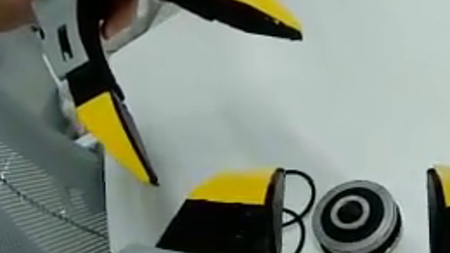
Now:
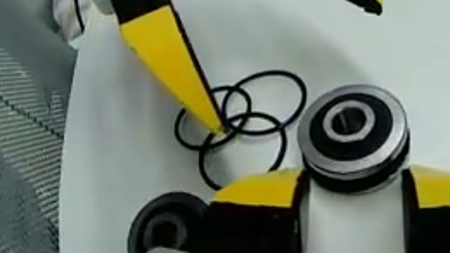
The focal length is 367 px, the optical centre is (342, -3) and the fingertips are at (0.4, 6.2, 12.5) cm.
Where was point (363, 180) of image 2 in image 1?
out of view
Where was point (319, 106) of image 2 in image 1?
[326, 201]
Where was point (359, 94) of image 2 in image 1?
[356, 188]
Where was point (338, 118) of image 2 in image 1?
[342, 210]
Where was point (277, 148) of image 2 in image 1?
[298, 235]
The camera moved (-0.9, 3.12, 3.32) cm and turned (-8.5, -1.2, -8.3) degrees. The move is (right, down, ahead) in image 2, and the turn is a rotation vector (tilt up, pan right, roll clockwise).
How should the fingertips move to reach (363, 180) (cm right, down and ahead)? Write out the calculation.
In image 1: out of view, so can't triangulate
Depth ≈ 11.8 cm
Right of the camera ≈ 0.7 cm
Down from the camera ≈ 6.5 cm
Offset = (right, down, depth) − fingertips = (0.7, 6.5, 11.8) − (0.4, 6.2, 12.5) = (0.3, 0.3, -0.7) cm
If I closed now, would that point be between the fingertips? yes
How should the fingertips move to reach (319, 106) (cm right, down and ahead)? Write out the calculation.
In image 1: (326, 201)
Lens distortion: too large to triangulate
Depth ≈ 14.0 cm
Right of the camera = (x − centre x) × depth / focal length = (319 − 342) × 14.0 / 367 = -0.9 cm
Down from the camera = (y − centre y) × depth / focal length = (106 − (-3)) × 14.0 / 367 = 4.2 cm
Offset = (right, down, depth) − fingertips = (-0.9, 4.2, 14.0) − (0.4, 6.2, 12.5) = (-1.3, -2.0, 1.5) cm
If I closed now, would that point be between the fingertips? no
